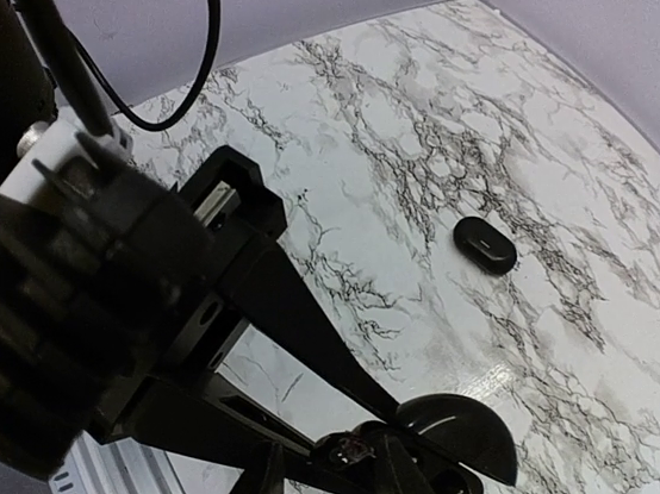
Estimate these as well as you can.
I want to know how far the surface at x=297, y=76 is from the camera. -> About 500 mm from the camera.
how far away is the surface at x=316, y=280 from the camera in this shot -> I'd say 365 mm.
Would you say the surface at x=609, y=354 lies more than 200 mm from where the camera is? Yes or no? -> Yes.
